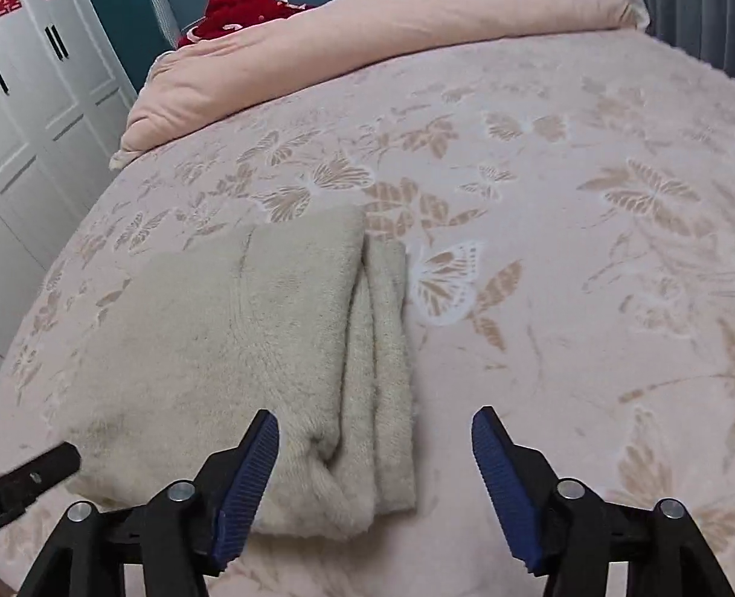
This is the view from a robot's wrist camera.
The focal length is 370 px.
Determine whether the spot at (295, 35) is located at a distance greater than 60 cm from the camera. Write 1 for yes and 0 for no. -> 1
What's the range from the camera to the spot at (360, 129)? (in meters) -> approximately 0.531 m
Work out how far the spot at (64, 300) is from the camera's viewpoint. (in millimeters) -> approximately 471 mm
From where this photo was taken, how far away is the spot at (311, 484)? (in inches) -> approximately 5.7 in
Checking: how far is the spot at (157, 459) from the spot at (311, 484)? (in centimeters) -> approximately 10.3 cm
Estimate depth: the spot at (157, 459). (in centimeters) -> approximately 17.6 cm
